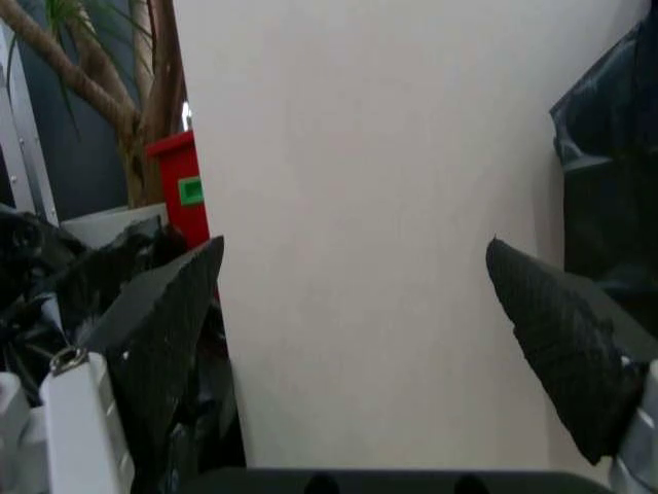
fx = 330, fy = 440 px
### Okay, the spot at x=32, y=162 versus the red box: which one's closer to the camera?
The red box.

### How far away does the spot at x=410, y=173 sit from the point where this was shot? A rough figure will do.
0.44 metres.

